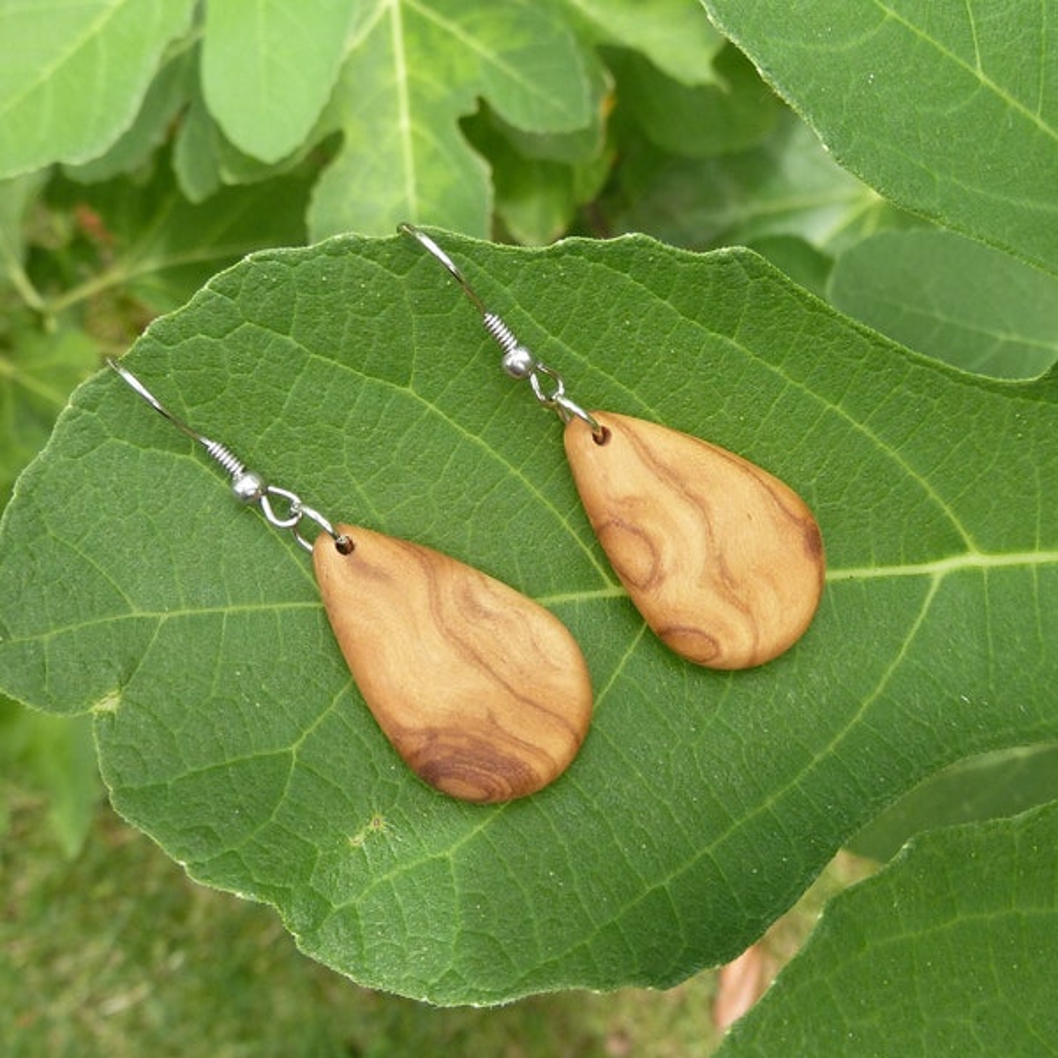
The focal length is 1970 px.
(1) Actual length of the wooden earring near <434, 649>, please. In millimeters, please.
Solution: 55
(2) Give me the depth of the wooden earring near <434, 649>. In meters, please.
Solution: 0.178
